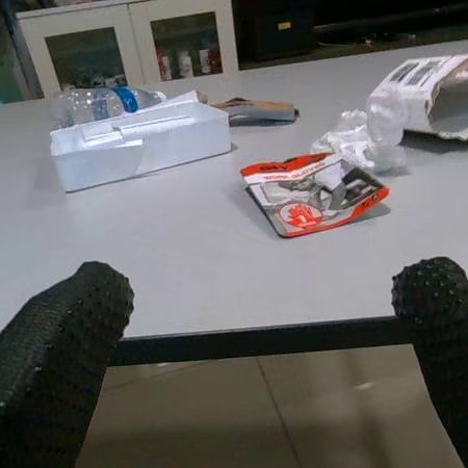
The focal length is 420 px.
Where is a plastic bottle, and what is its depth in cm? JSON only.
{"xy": [77, 106], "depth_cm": 44.5}
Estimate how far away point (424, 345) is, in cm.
9.1
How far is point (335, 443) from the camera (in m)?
0.85
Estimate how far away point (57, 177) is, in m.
0.41
